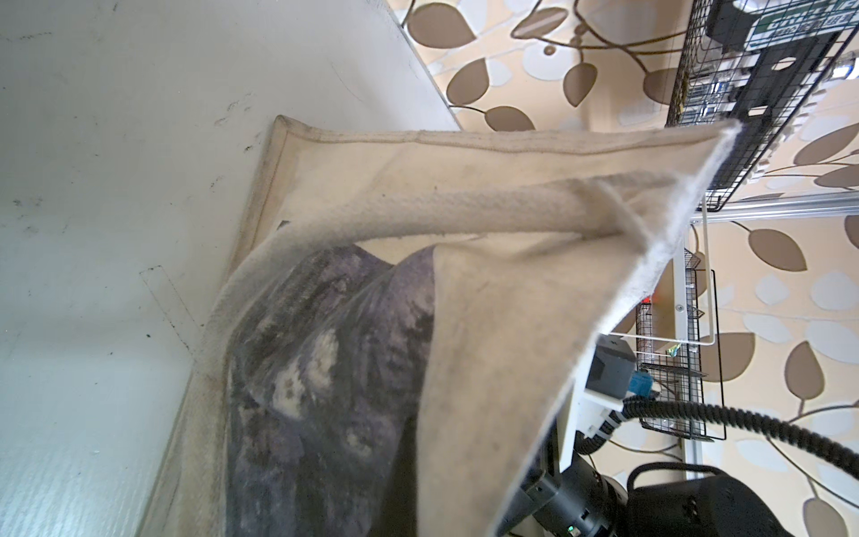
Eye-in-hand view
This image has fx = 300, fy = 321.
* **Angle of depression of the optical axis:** 32°
